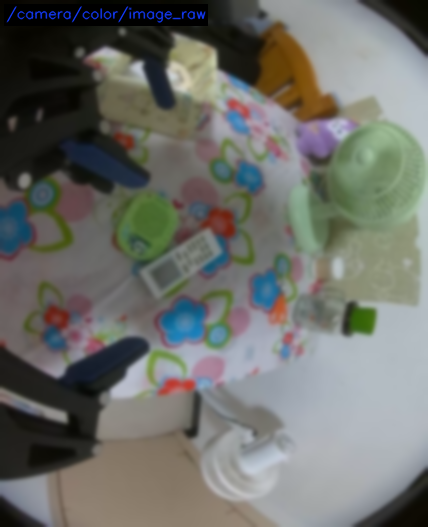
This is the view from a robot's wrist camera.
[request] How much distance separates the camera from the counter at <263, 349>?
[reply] 0.370 m
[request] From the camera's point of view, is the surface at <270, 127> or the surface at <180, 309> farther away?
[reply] the surface at <270, 127>
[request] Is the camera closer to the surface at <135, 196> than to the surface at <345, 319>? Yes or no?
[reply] yes
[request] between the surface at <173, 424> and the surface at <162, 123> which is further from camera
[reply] the surface at <173, 424>
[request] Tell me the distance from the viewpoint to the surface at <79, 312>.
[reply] 0.222 m
